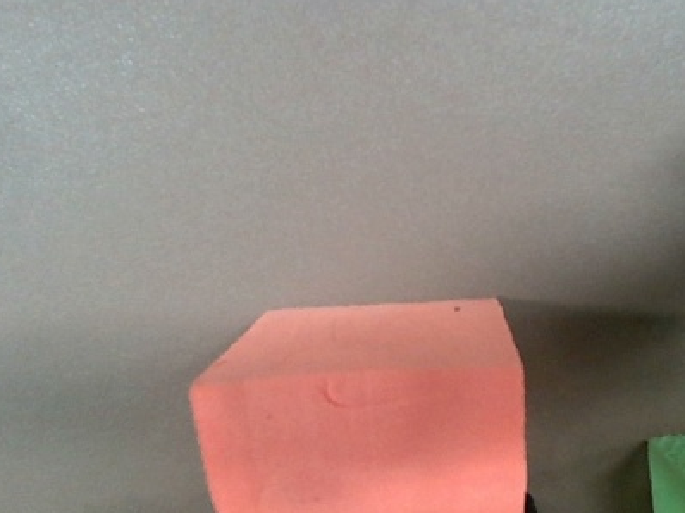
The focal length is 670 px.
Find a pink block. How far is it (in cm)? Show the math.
Pixel: (364, 453)
Edges: (211, 489), (525, 469)
Span in pixels = sqrt((525 - 211)**2 + (489 - 469)**2) = 315 px
Physical span ~ 5.9 cm
Depth = focal length * physical span / span in pixels = 670 * 5.9 / 315 = 12.5 cm
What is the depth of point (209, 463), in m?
0.12
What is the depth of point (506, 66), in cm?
16.5
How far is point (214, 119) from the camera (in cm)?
16.8
